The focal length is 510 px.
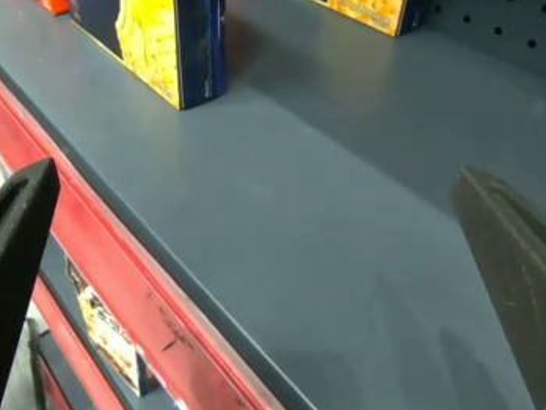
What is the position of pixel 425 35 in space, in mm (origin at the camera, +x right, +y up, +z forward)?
(122, 136, 421)

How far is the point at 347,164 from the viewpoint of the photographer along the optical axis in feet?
1.01

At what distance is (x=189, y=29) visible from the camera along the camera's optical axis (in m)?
0.29

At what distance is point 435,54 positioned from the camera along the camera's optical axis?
1.317ft

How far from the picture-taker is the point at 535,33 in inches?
14.88

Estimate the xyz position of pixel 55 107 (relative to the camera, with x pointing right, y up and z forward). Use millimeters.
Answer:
(-142, 64, 324)

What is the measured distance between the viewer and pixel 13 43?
14.68 inches

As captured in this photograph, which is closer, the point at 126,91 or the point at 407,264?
the point at 407,264

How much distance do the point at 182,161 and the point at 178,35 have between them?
7.3cm

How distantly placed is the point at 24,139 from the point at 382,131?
225 millimetres

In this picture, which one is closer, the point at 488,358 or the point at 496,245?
the point at 496,245

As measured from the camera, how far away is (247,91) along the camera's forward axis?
350mm

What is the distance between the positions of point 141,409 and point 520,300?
1.810 feet

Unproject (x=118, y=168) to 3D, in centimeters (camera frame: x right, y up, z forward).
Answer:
(-8.9, 2.1, 29.0)

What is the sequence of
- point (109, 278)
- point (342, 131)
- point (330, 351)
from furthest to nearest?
point (342, 131), point (109, 278), point (330, 351)

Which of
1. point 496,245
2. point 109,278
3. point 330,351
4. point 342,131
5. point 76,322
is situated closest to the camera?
point 496,245

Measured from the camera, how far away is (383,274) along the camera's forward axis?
25.6 centimetres

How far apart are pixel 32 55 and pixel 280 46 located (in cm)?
18.6

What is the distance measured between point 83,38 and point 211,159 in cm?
17.0

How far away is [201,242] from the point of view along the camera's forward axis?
0.26 metres

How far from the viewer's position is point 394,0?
0.40 metres

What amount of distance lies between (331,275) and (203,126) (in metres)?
0.13

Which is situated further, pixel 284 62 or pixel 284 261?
pixel 284 62
